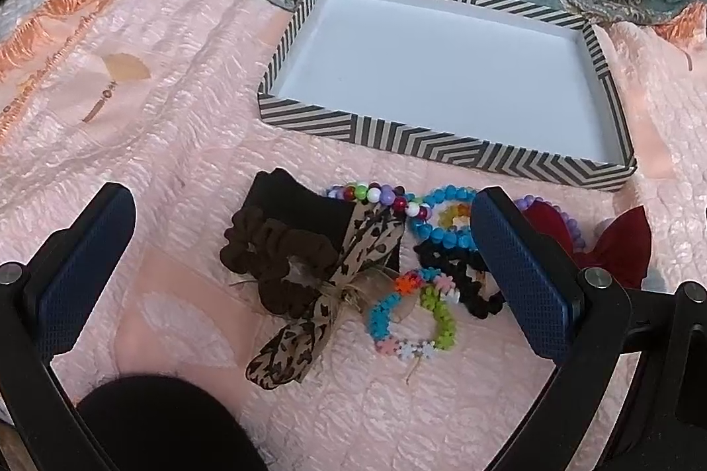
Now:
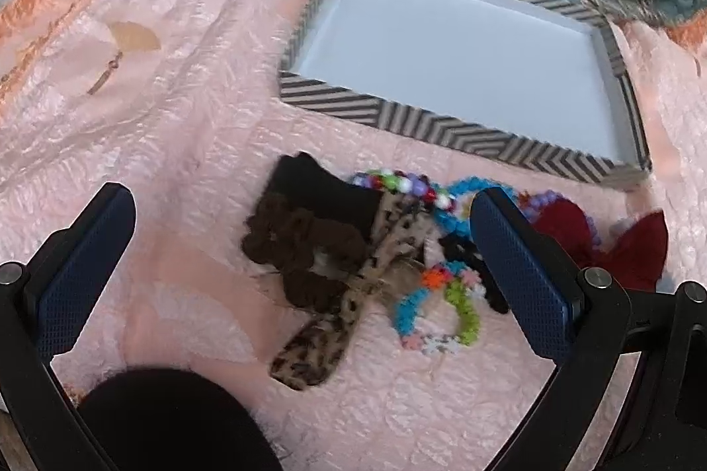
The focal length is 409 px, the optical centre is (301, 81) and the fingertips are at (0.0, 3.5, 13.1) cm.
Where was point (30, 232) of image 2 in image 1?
[29, 249]
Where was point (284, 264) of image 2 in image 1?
[261, 274]
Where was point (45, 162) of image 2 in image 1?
[43, 184]
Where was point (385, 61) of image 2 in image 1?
[366, 78]
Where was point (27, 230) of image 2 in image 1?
[26, 247]
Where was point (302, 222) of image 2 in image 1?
[273, 232]
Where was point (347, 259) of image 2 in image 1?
[318, 267]
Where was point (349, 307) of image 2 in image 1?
[321, 312]
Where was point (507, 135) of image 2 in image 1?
[481, 143]
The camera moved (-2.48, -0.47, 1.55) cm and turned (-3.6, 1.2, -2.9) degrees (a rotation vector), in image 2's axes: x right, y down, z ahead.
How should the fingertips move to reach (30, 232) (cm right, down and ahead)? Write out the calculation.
Same point in image 1: (29, 249)
Lens distortion: too large to triangulate
Estimated depth ≈ 22.0 cm
Right of the camera ≈ -18.5 cm
Down from the camera ≈ 10.4 cm
From the fingertips = (right, down, depth) - fingertips = (-18.5, 10.4, 22.0) - (0.0, 3.5, 13.1) = (-18.5, 6.9, 8.9) cm
Between the fingers? no
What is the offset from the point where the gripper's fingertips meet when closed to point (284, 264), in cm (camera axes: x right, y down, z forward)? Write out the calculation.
Same point in image 1: (261, 274)
Lens distortion: too large to triangulate
Estimated depth ≈ 21.4 cm
Right of the camera ≈ -1.0 cm
Down from the camera ≈ 10.3 cm
From the fingertips = (right, down, depth) - fingertips = (-1.0, 10.3, 21.4) - (0.0, 3.5, 13.1) = (-1.0, 6.8, 8.3) cm
Between the fingers? no
